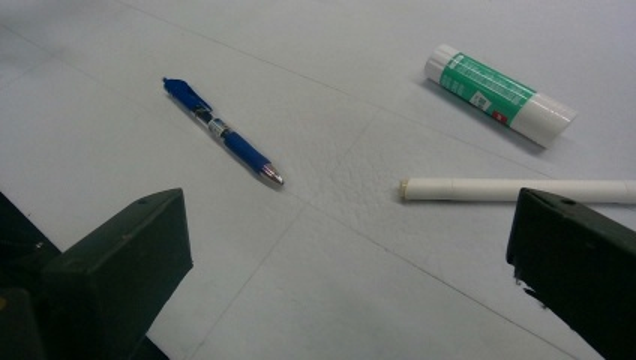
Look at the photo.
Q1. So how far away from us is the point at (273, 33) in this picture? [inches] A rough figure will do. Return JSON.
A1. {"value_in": 12}

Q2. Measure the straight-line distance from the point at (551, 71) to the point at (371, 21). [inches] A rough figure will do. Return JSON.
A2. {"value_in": 6}

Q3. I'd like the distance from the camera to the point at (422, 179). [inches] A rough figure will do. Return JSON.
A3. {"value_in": 8}

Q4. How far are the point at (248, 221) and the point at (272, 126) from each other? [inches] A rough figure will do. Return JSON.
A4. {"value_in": 3}

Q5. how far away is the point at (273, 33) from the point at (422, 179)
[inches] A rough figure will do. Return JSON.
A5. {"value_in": 8}

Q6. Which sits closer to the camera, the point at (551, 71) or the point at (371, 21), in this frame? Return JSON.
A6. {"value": "point at (551, 71)"}

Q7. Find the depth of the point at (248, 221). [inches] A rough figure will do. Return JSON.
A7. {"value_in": 8}

